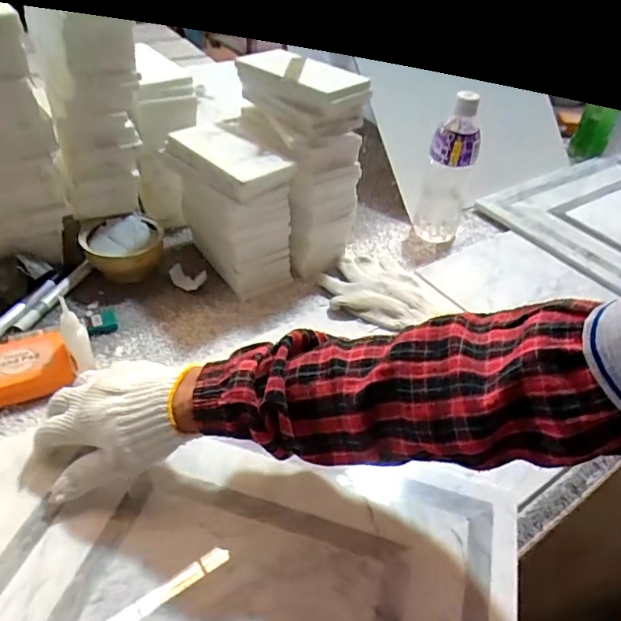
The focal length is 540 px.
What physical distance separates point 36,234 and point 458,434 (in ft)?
1.89

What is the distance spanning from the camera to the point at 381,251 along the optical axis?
0.75 metres

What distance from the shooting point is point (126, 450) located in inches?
15.80

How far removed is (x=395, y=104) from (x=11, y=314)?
50.3 cm

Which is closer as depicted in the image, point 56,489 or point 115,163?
point 56,489

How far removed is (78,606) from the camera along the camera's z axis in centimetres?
37.8

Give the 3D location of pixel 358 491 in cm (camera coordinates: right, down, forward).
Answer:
(4.0, 15.3, 45.3)

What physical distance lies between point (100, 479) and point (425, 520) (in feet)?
0.87

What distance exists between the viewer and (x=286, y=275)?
0.69m

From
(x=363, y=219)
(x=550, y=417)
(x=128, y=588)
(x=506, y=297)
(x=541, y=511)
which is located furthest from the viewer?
(x=363, y=219)

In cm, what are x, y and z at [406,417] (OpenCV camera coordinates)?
(5.9, 6.5, 32.6)

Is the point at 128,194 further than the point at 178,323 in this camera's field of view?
Yes

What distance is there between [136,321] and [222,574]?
12.68 inches

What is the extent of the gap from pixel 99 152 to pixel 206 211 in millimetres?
172

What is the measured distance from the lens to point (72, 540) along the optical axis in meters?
0.41

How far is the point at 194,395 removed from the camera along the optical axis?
1.289 ft

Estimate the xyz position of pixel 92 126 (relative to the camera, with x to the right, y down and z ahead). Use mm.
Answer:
(-264, -222, 650)

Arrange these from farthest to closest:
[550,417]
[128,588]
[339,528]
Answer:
[339,528] > [128,588] > [550,417]

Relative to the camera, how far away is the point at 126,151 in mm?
683

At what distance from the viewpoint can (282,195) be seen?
0.59 m

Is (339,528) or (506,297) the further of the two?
(506,297)

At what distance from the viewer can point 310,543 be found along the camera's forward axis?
42.3 centimetres

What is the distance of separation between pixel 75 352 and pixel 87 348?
1.2cm
